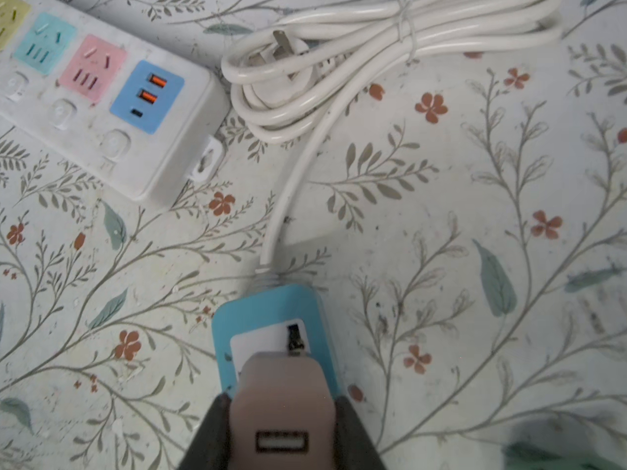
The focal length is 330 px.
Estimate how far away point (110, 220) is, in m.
0.20
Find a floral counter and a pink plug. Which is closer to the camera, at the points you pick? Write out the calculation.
Floral counter: pixel (545, 244), depth ~ 15.9 cm
Pink plug: pixel (281, 443), depth ~ 7.9 cm
Compare the depths: 7.9 < 15.9
Closer to the camera: pink plug
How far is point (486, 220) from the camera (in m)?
0.17
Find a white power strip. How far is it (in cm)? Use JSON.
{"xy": [33, 65], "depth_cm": 20.0}
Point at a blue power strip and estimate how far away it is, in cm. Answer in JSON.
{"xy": [268, 303], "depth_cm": 14.5}
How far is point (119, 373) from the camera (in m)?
0.18
